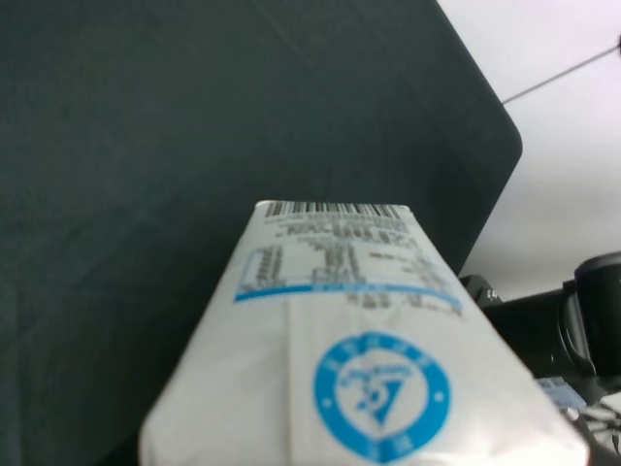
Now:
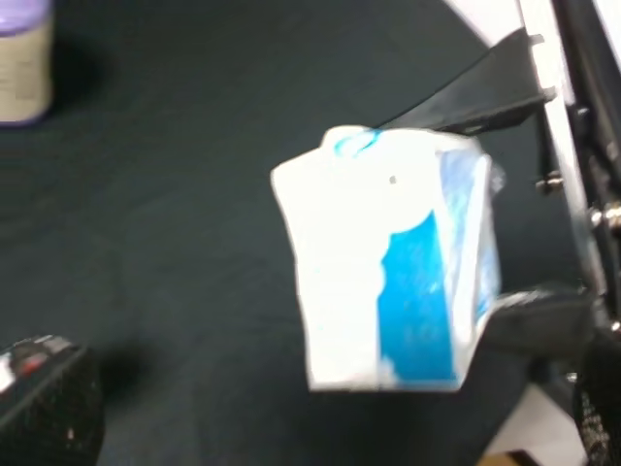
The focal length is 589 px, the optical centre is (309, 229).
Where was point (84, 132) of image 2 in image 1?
out of view
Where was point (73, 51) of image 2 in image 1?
out of view
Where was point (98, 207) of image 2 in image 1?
out of view
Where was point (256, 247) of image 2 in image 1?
[124, 195]
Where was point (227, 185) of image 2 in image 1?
[85, 106]
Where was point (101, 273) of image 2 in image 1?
out of view
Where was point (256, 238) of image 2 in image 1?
[125, 183]
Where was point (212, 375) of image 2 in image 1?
[57, 372]
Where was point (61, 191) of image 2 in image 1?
out of view
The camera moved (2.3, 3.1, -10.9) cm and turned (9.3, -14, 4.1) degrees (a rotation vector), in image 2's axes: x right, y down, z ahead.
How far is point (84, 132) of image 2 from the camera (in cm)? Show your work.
Same point in image 1: out of view, so can't triangulate
Depth ≈ 48.4 cm
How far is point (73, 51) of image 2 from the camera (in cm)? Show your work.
Same point in image 1: out of view, so can't triangulate
Depth ≈ 50.9 cm
